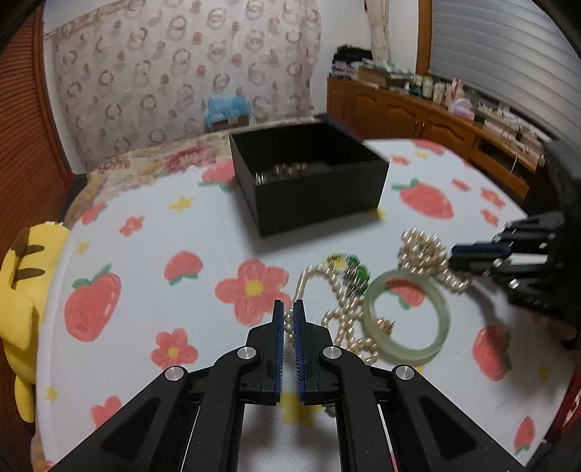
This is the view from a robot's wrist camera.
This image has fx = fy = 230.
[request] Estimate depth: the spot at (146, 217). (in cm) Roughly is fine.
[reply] around 23 cm
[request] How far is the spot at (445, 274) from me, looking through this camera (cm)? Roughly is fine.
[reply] around 17 cm
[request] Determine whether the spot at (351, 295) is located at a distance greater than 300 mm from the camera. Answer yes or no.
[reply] no
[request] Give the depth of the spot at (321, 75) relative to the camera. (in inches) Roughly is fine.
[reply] around 72 in
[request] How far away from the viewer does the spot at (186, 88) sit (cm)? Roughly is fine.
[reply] around 149 cm
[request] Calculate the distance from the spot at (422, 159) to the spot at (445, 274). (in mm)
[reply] around 255 mm
